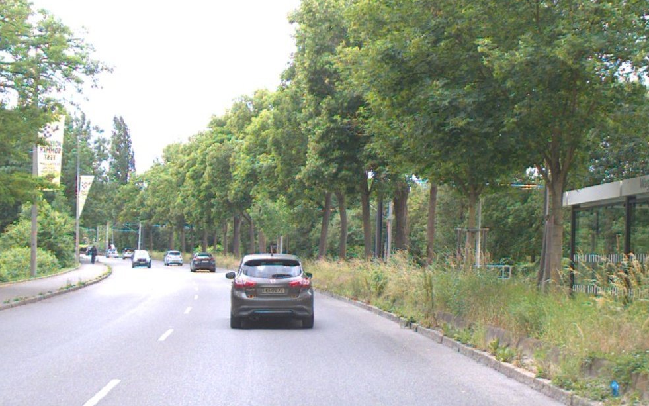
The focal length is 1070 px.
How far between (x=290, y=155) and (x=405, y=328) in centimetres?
2700

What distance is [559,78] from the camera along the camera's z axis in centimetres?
1850

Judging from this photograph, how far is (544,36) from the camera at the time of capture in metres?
17.9

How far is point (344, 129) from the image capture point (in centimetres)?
3835

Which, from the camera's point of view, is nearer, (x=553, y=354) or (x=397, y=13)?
(x=553, y=354)

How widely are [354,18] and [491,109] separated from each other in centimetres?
313

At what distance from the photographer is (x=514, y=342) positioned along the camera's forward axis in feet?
51.7

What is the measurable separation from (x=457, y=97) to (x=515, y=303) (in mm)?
3933

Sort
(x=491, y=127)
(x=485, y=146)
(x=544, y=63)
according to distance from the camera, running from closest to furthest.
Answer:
(x=544, y=63)
(x=491, y=127)
(x=485, y=146)

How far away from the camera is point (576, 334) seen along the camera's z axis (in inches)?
519

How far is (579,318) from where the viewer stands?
13.2 metres

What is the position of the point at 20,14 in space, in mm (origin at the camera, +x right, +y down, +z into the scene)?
(-10372, -6084, 36743)

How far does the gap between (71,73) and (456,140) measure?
23.8 meters

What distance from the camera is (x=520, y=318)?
51.2 ft

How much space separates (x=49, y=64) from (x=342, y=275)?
42.1ft

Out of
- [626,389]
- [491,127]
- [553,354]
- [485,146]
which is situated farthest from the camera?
[485,146]

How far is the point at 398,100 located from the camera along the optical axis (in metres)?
20.6

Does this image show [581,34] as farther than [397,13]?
No

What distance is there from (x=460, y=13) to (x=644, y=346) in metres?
7.41

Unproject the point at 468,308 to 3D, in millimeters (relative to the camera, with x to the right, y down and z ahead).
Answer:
(2661, 1864, 19643)

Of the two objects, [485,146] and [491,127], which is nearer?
[491,127]

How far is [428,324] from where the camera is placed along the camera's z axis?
21.4m

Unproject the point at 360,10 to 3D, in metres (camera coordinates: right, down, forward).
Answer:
(0.68, -3.35, 19.84)
